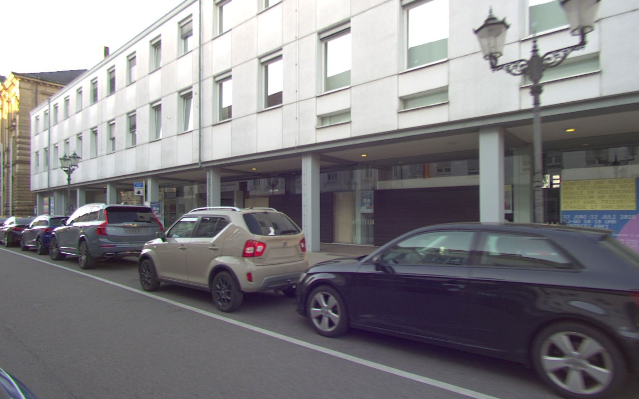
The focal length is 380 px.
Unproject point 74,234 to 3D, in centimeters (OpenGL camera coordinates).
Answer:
(-681, -95, -1065)

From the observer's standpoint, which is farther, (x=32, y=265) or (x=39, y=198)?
(x=39, y=198)

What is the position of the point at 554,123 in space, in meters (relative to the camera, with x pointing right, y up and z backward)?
(5.68, 1.78, -9.15)

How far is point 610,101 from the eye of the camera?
765 centimetres

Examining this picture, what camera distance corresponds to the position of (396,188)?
14.6 meters

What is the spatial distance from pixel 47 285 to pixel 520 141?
40.1ft

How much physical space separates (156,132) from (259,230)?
59.9 feet

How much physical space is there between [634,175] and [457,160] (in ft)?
18.7

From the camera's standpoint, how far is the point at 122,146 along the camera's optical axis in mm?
23859

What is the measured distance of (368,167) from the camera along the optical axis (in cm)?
1626

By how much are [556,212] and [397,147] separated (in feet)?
27.4

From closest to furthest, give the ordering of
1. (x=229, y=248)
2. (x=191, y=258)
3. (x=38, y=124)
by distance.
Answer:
(x=229, y=248)
(x=191, y=258)
(x=38, y=124)

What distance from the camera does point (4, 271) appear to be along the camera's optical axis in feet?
33.2

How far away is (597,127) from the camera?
9.46 metres

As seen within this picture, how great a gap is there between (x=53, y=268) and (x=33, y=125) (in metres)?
36.9

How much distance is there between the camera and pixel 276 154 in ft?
47.2

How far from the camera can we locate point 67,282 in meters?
8.26

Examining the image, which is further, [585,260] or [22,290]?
[22,290]

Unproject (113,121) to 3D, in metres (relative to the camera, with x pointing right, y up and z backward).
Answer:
(-13.46, 4.96, -25.02)

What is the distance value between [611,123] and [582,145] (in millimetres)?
2683

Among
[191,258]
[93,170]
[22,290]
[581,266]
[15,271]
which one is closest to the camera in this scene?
[581,266]

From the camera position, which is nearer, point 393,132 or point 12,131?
point 393,132

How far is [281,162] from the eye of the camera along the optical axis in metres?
16.0
